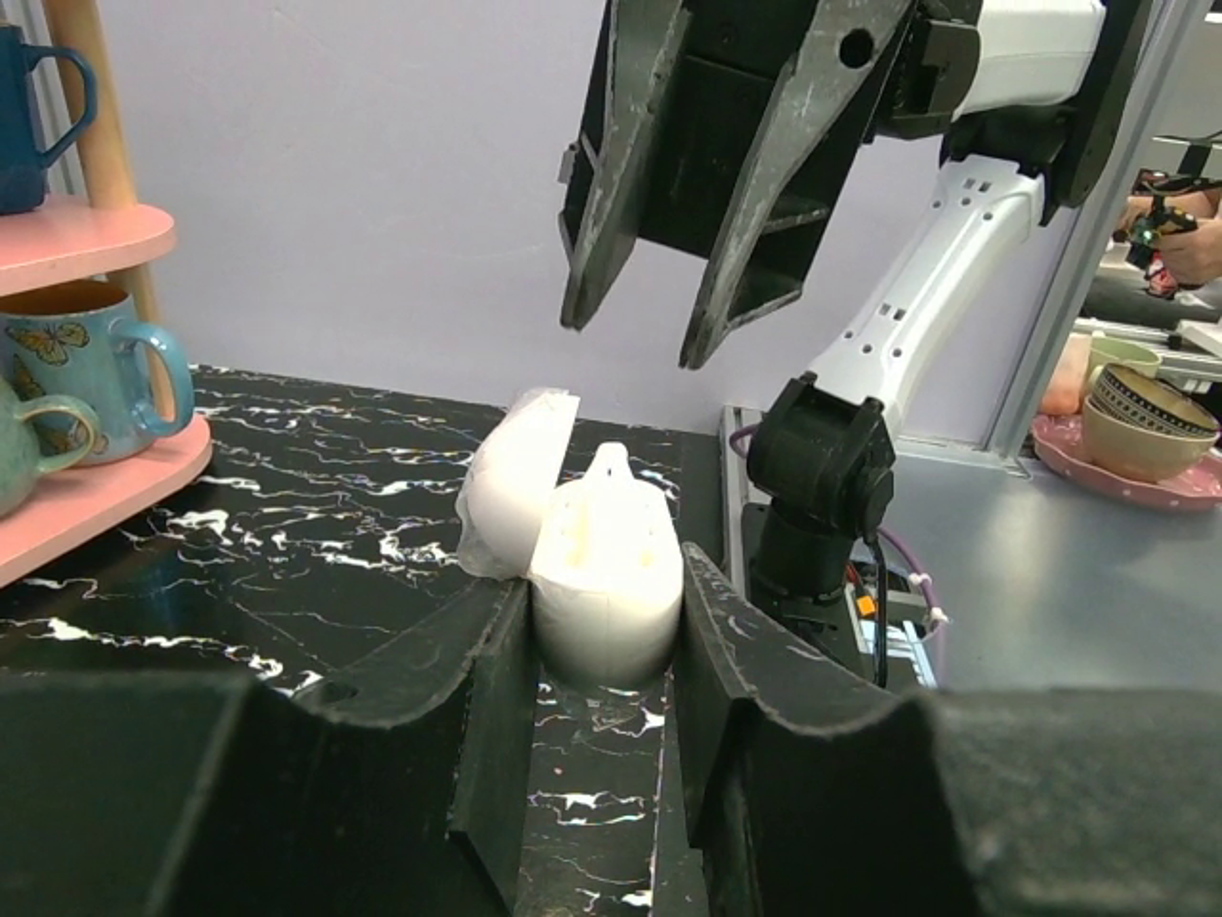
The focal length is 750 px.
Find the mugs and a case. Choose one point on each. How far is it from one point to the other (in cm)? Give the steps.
Mugs: at (86, 363), depth: about 49.8 cm
Case: at (608, 574), depth: about 10.9 cm
Offset across the image: about 36.6 cm
Depth offset = 49.8 - 10.9 = 38.9 cm
Total distance = sqrt(offset across the image^2 + depth offset^2) = sqrt(36.6^2 + 38.9^2) = 53.4 cm
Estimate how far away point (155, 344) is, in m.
0.504
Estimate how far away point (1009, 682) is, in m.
0.484
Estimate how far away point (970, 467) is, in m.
0.763
